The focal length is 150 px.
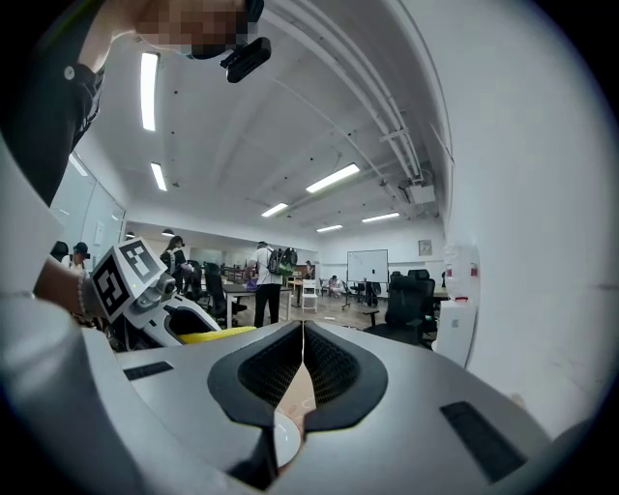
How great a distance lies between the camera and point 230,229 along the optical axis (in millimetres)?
3716

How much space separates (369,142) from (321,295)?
3.81 m

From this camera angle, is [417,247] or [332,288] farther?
[332,288]

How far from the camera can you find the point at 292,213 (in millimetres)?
4260

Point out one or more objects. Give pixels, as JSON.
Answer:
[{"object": "plate", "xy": [285, 440]}]

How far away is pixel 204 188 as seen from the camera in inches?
122.33

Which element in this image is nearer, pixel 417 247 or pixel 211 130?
pixel 211 130

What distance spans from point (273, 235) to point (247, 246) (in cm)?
86.7

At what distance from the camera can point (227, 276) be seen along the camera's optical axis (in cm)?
396.9

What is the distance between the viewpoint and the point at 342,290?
3.95m

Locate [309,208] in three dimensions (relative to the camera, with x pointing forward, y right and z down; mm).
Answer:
(3877, 4, -1146)

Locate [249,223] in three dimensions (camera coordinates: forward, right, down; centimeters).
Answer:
(397.1, -173.2, -76.7)

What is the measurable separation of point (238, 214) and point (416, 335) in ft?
14.57

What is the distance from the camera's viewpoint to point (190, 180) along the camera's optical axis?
277.1cm

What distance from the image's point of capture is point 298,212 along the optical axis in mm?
4162

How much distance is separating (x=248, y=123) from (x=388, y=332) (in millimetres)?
3091

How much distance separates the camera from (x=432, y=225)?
9.456 feet

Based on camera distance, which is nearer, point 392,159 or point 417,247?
point 392,159
